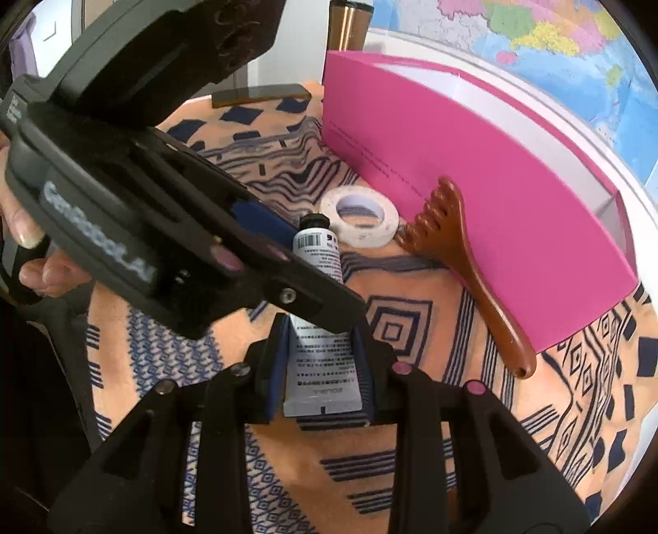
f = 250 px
(1) does the open pink box at 486,180 exceed 7 in in distance from the camera
Solution: no
(2) I'd like the distance from the camera to the white tape roll at 360,219. I need it in inches.
Solution: 7.5
(3) Checking: how far is point 217,157 from my camera right now? I need it in inches.
Solution: 8.6
(4) Guess how far the brown wooden comb at 457,246 is from the lens. I need it in inches.
Solution: 5.7
(5) Quick one: the black cap at 315,221 or point 178,395, which is farther out from the camera?
Solution: black cap at 315,221
